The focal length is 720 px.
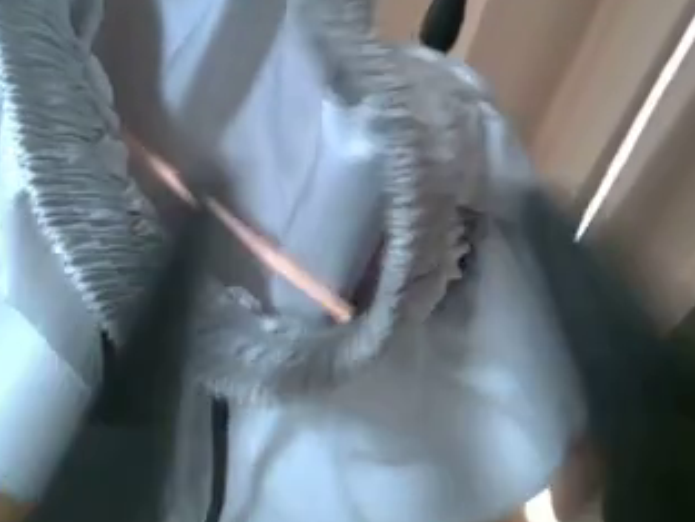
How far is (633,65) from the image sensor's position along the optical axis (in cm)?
75.7

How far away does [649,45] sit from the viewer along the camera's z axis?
0.731 metres

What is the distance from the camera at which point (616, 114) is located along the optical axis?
0.801 meters

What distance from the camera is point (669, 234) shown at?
81.5 centimetres

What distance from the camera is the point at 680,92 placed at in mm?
730
